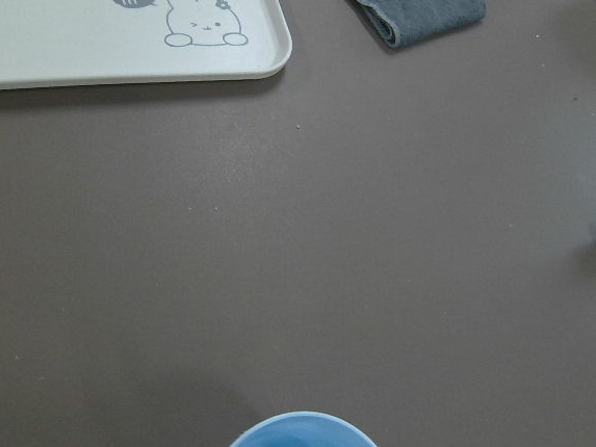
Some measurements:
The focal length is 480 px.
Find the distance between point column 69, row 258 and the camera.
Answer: It's about 26.3cm away.
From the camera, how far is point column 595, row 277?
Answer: I'd say 35.9cm.
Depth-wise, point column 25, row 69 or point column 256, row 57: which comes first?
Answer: Should be point column 25, row 69.
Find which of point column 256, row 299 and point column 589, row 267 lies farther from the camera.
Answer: Point column 589, row 267 is further.
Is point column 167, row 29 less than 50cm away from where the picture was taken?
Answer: yes
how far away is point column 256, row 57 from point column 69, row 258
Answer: It comes to 19.1cm.
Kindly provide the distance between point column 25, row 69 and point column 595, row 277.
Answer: Roughly 41.8cm.
